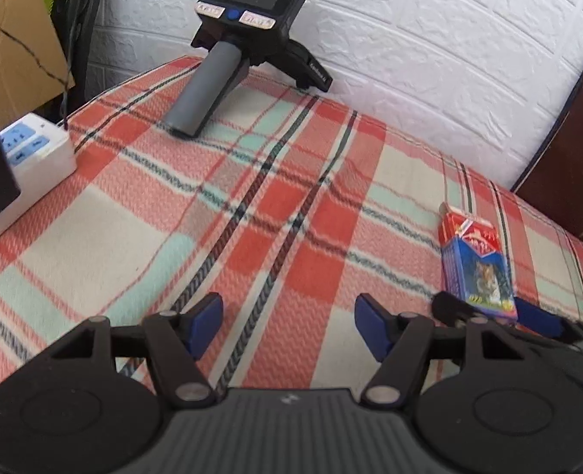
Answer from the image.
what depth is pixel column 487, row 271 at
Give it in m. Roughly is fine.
0.21 m
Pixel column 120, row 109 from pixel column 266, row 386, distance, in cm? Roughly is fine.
26 cm
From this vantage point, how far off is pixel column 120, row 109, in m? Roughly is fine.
0.25 m
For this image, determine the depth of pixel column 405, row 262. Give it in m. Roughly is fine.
0.22 m
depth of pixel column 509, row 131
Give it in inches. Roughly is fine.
13 in
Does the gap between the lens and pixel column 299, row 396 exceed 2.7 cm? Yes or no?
yes
